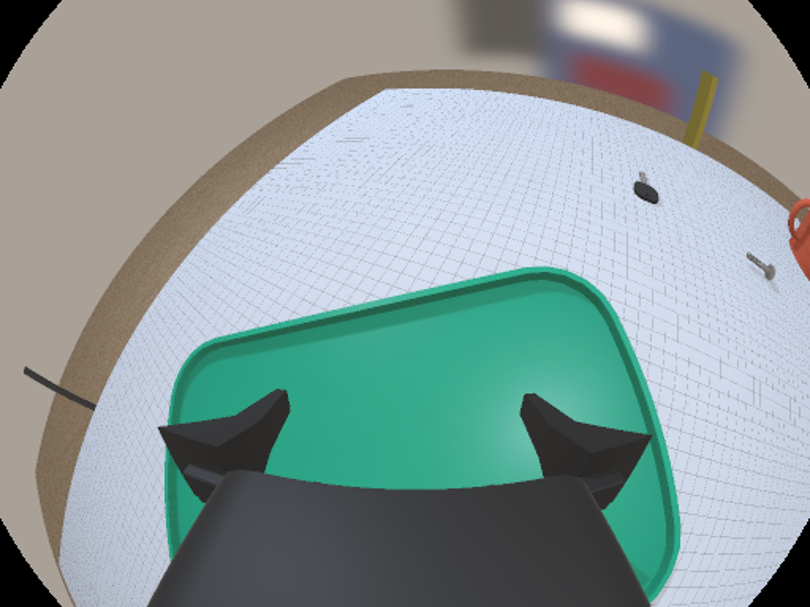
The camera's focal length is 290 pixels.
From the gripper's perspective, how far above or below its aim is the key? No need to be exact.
Up 4 inches
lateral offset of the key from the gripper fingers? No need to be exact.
Right 8 inches
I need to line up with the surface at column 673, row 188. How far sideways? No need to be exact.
Right 10 inches
